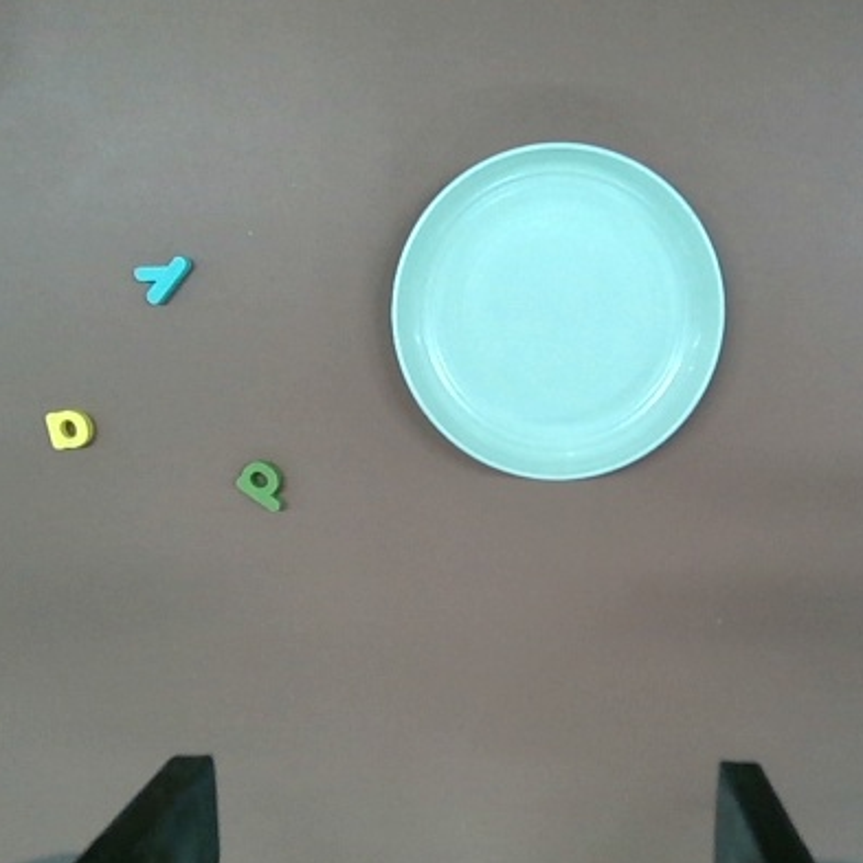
Am I right that the blue plate at <556, 290> is wider than 0.1 m? (yes/no) Answer: yes
What is the depth value of the blue plate at <556, 290>? A rough figure will do. Tell me briefly. Answer: Measured from the camera, the blue plate at <556, 290> is 0.52 m away.
